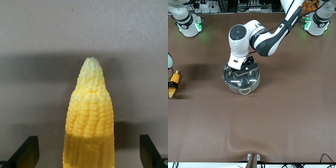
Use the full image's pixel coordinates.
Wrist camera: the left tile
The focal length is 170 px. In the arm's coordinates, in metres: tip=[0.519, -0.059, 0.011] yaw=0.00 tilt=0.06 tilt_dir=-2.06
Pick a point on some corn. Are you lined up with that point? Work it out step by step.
Corn: pixel (89, 114)
Going straight down, the gripper lands at: (89, 137)
Offset right in the image ≈ 0.003 m
Offset up in the image ≈ 0.034 m
Image right, in the arm's axes = (cos(yaw), sin(yaw)) = (cos(0.00), sin(0.00)) = (1.000, 0.000)
Image up, in the arm's axes = (-sin(yaw), cos(yaw)) = (0.000, 1.000)
Move = offset right × image right + offset up × image up = 0.003 × (1.000, 0.000) + 0.034 × (0.000, 1.000) = (0.003, 0.034) m
Target = tip + move = (0.519, -0.059) + (0.003, 0.034) = (0.522, -0.025) m
Distance to move = √(0.003² + 0.034²) = 0.034 m
Lined up (within 0.02 m)? 0.034 ≥ 0.02, so no
